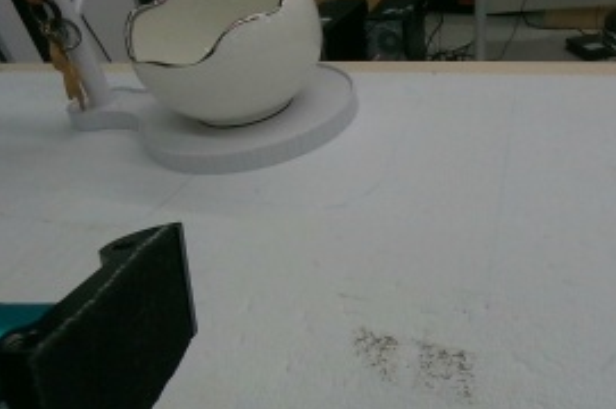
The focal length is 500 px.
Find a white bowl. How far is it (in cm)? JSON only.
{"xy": [223, 37], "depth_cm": 29.2}
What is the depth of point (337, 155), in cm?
33.3
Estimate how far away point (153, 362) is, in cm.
7.8
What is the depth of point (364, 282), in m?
0.234
